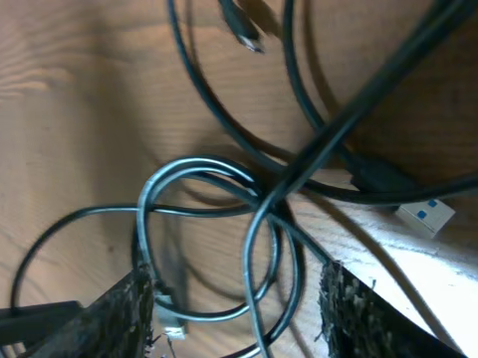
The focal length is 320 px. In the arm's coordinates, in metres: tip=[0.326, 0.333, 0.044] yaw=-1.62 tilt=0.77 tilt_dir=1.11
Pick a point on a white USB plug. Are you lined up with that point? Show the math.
White USB plug: at (426, 215)
Spot straight below the gripper: (313, 249)
Gap right in the image ≈ 0.039 m
Gap up in the image ≈ 0.021 m
Image right, in the arm's axes = (cos(yaw), sin(yaw)) = (cos(-1.62), sin(-1.62)) = (-0.049, -0.999)
Image up, in the arm's axes = (-sin(yaw), cos(yaw)) = (0.999, -0.049)
Move = gap right * image right + gap up * image up = 0.039 * (-0.049, -0.999) + 0.021 * (0.999, -0.049) = (0.019, -0.040) m
Goal = tip + move = (0.326, 0.333) + (0.019, -0.040) = (0.345, 0.293) m
Distance to move = sqrt(0.019^2 + (-0.040)^2) = 0.044 m
Lined up (within 0.02 m)? 0.044 >= 0.02, so no
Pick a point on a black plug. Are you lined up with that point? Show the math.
Black plug: at (243, 28)
Spot straight below the gripper: (313, 249)
Gap right in the image ≈ -0.039 m
Gap up in the image ≈ 0.093 m
Image right, in the arm's axes = (cos(yaw), sin(yaw)) = (cos(-1.62), sin(-1.62)) = (-0.049, -0.999)
Image up, in the arm's axes = (-sin(yaw), cos(yaw)) = (0.999, -0.049)
Move = gap right * image right + gap up * image up = -0.039 * (-0.049, -0.999) + 0.093 * (0.999, -0.049) = (0.095, 0.034) m
Goal = tip + move = (0.326, 0.333) + (0.095, 0.034) = (0.421, 0.367) m
Distance to move = sqrt(0.095^2 + 0.034^2) = 0.101 m
Lined up (within 0.02 m)? 0.101 >= 0.02, so no
